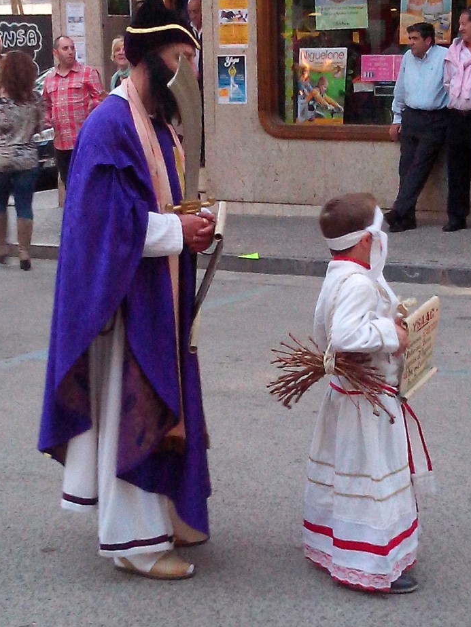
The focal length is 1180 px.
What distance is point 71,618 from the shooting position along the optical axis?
379cm

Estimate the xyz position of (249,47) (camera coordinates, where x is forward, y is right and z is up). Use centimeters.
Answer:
(1261, 15, 286)

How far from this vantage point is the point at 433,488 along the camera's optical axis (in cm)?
401

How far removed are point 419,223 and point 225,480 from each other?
274 inches

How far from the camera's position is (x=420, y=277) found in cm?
955

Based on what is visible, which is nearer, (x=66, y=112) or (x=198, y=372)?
(x=198, y=372)

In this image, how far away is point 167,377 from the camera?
3.78 m

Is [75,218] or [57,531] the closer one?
[75,218]

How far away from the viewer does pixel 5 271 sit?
34.8 ft

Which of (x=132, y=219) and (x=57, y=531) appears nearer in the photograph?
(x=132, y=219)

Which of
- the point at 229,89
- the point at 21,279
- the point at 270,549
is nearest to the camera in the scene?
the point at 270,549

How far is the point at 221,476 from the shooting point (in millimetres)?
5129

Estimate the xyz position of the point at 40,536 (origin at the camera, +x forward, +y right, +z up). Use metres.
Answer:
(4.52, -0.75, -0.86)

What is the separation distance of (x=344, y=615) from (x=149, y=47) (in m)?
1.90

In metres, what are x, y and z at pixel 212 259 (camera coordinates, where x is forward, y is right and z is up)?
(3.87, -0.08, 0.18)

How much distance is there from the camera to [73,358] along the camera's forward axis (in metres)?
3.71

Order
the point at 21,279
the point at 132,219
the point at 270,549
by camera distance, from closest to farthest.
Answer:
the point at 132,219, the point at 270,549, the point at 21,279

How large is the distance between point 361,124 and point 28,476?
25.7ft

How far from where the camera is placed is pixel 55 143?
11.6 metres

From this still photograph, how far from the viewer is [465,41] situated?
1064 cm

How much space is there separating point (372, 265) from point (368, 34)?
890cm

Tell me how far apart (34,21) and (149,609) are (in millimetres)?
17435

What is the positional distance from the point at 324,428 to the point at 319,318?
37cm
